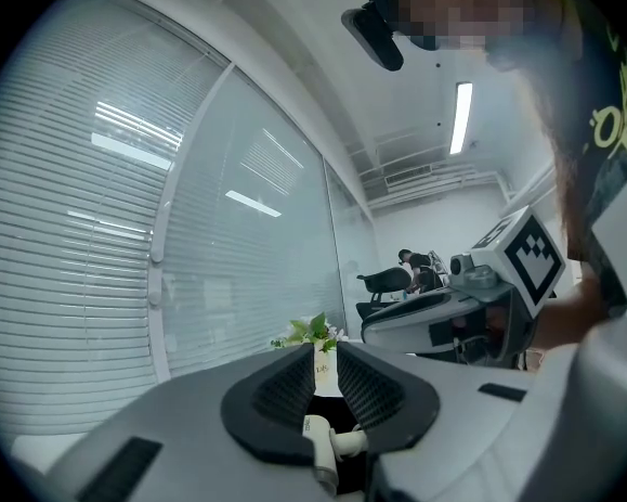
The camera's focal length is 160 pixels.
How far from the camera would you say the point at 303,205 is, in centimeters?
100.8
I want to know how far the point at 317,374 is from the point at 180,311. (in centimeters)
42.4
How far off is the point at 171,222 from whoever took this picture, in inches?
14.3
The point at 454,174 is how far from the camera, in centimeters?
239.6
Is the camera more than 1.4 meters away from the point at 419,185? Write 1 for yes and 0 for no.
1
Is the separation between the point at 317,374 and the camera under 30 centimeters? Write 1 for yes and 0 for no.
0
